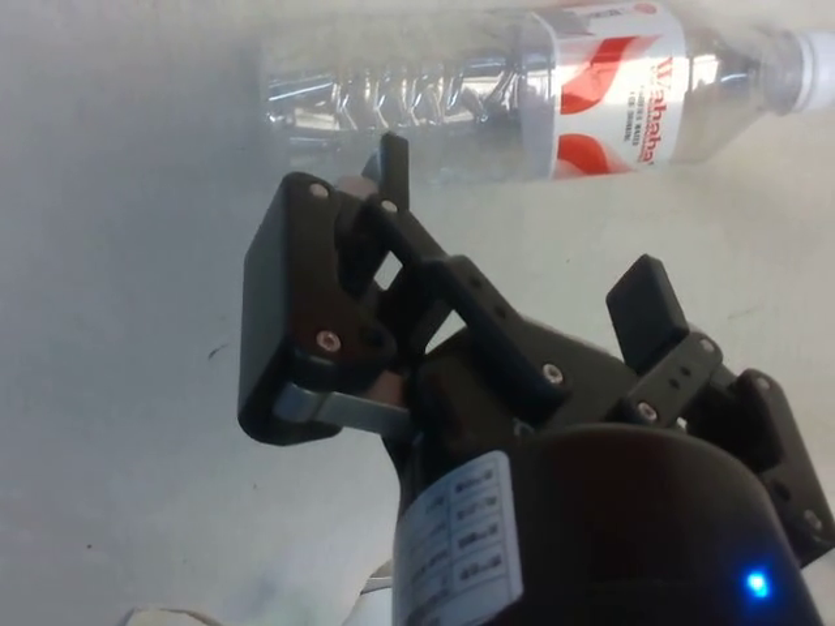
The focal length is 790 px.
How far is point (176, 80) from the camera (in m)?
0.34
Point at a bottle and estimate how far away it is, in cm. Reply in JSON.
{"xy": [583, 90], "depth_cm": 29.0}
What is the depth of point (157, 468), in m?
0.50
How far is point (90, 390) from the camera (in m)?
0.45
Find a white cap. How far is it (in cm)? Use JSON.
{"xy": [816, 97], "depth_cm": 31.8}
